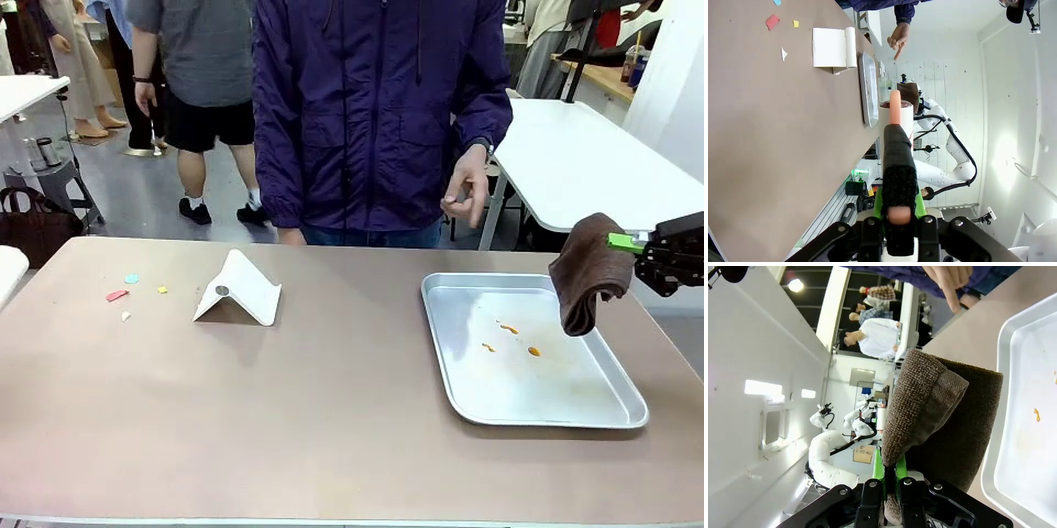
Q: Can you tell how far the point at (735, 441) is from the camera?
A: about 179 cm
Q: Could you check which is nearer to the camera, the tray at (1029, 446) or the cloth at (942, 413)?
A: the cloth
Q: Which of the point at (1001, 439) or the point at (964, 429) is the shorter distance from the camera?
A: the point at (964, 429)
